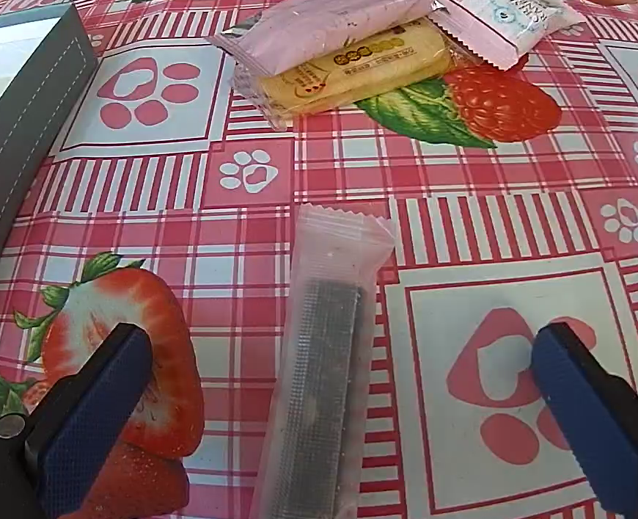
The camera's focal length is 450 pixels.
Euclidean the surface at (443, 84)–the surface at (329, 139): 54 millimeters.
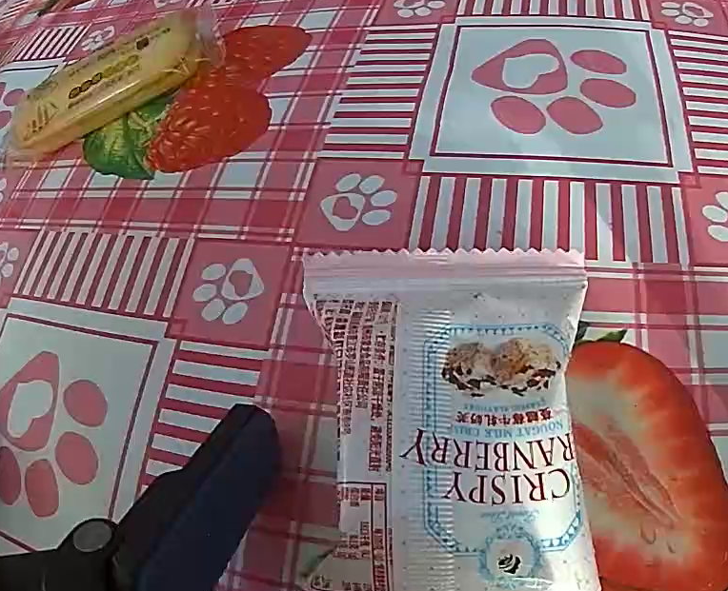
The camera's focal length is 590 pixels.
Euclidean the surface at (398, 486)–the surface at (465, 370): 23 millimeters.
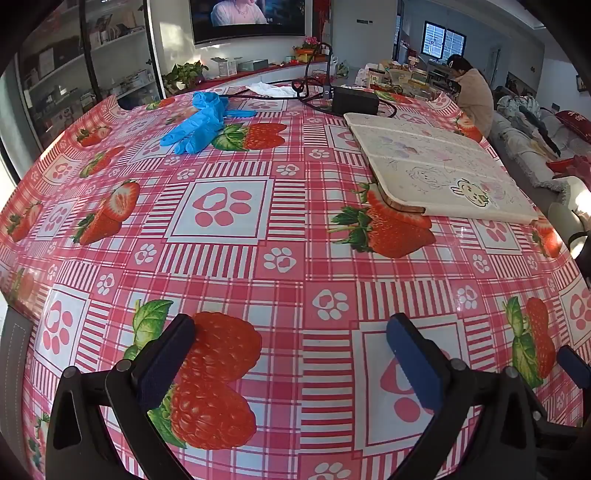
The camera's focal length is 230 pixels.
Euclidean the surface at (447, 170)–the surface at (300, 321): 209 millimeters.
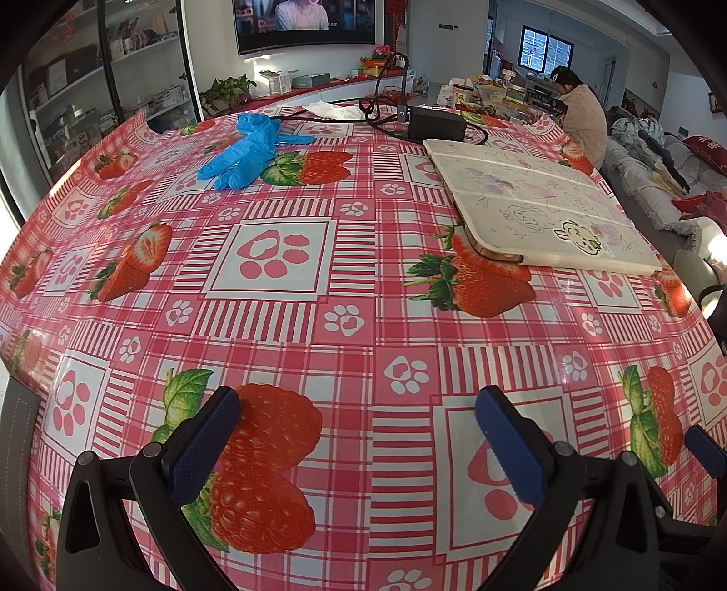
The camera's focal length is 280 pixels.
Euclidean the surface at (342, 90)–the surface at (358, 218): 2577 millimeters.
